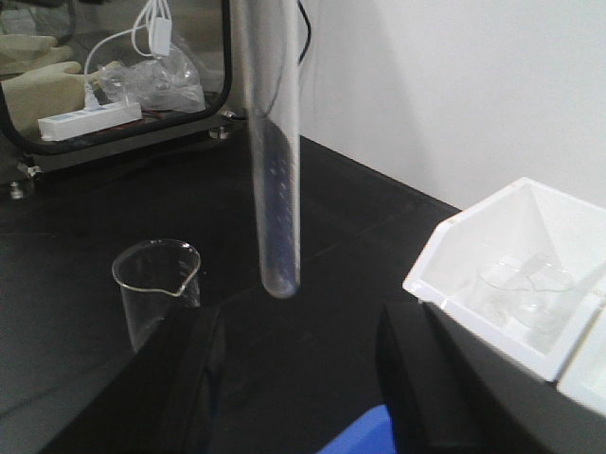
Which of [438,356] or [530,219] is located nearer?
[438,356]

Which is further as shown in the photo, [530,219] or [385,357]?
[530,219]

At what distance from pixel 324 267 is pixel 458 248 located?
0.176 m

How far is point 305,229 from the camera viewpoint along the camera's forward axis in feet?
2.266

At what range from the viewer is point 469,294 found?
54.7 centimetres

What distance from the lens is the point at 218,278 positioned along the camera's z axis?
58.1 cm

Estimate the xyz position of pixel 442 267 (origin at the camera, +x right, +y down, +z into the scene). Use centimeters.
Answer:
(15.0, 5.9, 50.6)

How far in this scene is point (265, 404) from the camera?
0.432 m

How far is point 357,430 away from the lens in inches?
14.91

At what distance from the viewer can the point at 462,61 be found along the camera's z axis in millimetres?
681

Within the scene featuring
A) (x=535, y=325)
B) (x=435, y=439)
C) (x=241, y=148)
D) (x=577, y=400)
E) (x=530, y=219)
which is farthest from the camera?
(x=241, y=148)

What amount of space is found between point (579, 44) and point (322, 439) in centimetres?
53.2

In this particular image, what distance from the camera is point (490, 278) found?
565mm

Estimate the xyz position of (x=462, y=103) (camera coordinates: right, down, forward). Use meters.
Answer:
(0.237, -0.164, 0.700)

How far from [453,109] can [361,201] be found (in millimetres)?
201

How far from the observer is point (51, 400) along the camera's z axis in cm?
42.1

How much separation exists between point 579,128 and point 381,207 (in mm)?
293
